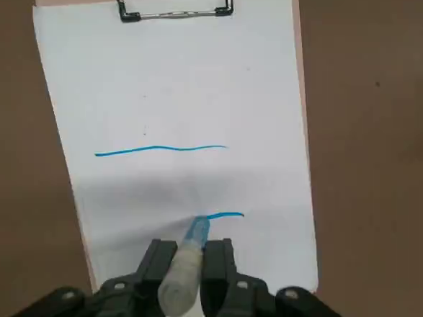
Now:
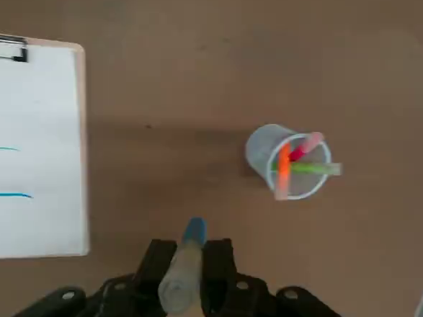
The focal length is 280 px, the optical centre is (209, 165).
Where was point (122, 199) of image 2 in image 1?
[353, 196]
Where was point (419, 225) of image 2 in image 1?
out of view
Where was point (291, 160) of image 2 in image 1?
out of view
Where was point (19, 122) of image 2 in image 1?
[224, 105]
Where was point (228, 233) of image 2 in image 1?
out of view
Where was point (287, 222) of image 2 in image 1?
out of view
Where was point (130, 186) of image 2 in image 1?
[361, 175]
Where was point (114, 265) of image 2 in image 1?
[347, 300]
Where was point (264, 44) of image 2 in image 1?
out of view
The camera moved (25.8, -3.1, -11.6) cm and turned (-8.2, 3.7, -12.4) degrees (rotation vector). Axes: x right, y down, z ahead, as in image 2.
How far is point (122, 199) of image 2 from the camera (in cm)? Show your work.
In image 1: (353, 196)
Lens distortion: small
Corrected for the turn = (353, 196) rotated by (8.2, -3.7, 12.4) degrees = (324, 183)
Shift in x = 324 - 122 = 202 px
Pixels from centre = 324 - 209 = 115 px
Depth = (focal length * move right - pixels from centre * move ahead) / shift = (280 * 25.8 - 115 * (-11.6)) / 202 = (7224 - (-1334)) / 202 = 8558 / 202 = 42.4 cm
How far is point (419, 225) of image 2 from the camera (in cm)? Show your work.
In image 1: out of view, so can't triangulate
Depth: about 56.7 cm
